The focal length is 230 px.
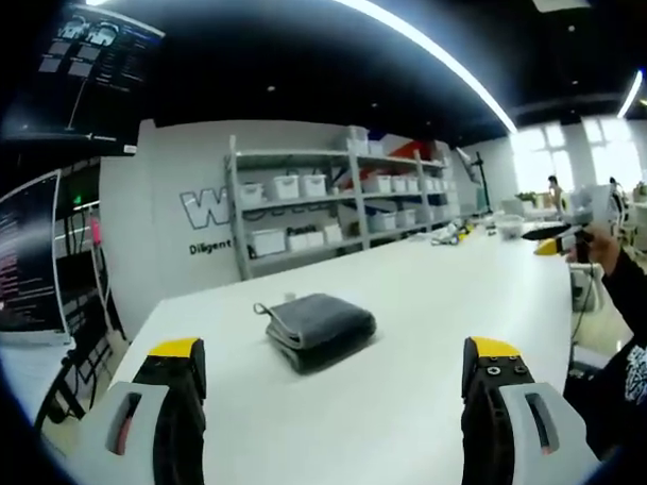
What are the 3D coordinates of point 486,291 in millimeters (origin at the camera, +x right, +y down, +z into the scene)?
(404, 124, 447)

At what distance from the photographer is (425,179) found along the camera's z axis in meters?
3.747

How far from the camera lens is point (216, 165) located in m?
2.567

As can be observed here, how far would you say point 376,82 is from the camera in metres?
2.587

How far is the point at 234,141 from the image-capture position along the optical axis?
204.9 cm

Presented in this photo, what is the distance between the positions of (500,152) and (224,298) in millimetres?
6765

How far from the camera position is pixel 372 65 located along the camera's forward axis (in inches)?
87.48

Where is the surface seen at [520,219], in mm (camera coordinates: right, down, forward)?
(1097, -128, 900)

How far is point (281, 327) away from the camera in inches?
15.06

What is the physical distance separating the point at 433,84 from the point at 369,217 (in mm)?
2540

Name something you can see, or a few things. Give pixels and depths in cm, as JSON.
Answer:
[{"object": "folded grey towel", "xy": [319, 330], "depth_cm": 34.0}, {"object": "white desk", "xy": [412, 338], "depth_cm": 35.4}, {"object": "storage shelf", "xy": [339, 205], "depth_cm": 345.1}]

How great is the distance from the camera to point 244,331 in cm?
49.7

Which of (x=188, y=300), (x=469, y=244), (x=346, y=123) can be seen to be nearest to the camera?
(x=188, y=300)

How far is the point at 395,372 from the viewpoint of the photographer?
27.5cm

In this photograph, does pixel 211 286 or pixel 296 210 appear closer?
pixel 211 286

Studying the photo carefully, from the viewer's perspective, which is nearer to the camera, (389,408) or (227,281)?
(389,408)

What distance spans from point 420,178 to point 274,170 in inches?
96.58

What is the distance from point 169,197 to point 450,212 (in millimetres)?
5139
